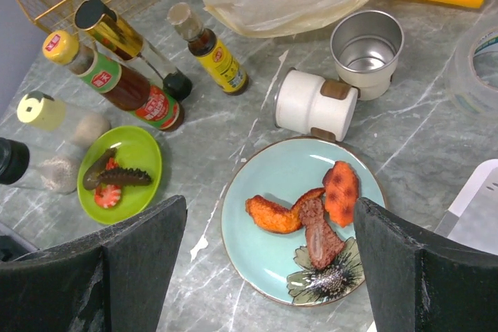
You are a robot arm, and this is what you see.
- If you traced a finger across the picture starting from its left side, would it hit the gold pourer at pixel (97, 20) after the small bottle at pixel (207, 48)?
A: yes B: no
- B: no
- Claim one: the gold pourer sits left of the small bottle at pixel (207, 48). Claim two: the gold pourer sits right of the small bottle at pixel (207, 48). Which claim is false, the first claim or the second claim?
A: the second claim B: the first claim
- A: the second claim
